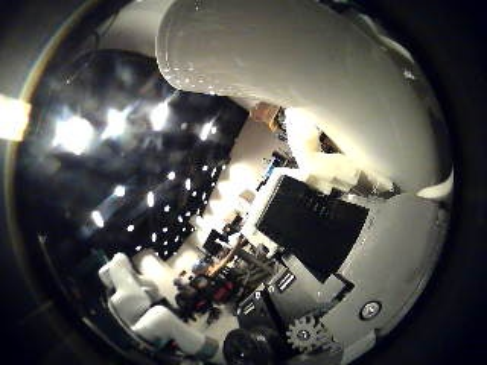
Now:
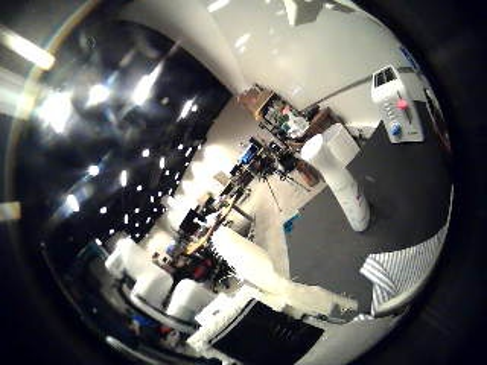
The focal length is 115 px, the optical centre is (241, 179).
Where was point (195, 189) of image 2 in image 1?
[223, 208]
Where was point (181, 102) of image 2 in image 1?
[200, 125]
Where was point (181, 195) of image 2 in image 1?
[210, 215]
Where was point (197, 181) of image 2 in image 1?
[224, 200]
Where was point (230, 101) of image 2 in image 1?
[248, 119]
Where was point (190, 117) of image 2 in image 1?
[211, 139]
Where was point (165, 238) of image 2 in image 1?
[192, 256]
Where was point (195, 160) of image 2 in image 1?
[221, 180]
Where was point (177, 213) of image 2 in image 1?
[205, 233]
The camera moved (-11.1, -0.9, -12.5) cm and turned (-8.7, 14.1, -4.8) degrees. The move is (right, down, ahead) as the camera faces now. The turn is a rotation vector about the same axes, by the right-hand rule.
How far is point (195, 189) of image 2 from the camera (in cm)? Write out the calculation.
Match in image 1: (223, 208)
Lens distortion: small
Without the rotation = (223, 208) rotated by (8.7, -14.1, 4.8) degrees = (191, 188)
Shift in x = 191 − 195 = -4 px, too small to triangulate
Depth by eye ≈ 681.3 cm
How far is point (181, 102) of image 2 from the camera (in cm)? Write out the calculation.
Match in image 1: (200, 125)
Lens distortion: too large to triangulate
Depth by eye ≈ 326.7 cm
